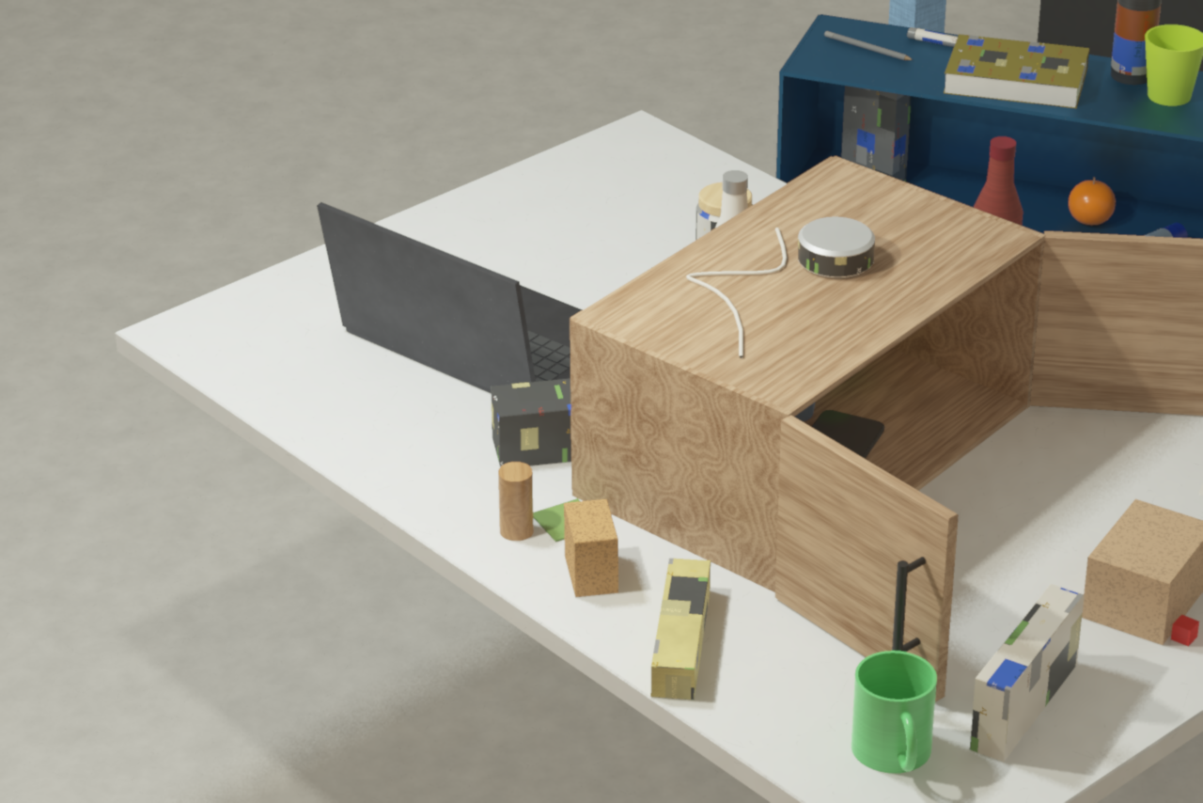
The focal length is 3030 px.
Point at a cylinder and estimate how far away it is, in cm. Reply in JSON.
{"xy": [515, 501], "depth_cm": 329.8}
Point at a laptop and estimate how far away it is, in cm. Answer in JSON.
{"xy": [443, 307], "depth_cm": 353.1}
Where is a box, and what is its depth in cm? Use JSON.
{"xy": [1026, 672], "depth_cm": 299.0}
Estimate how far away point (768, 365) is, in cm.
319.7
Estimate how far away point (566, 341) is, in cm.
365.2
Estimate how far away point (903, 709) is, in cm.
295.1
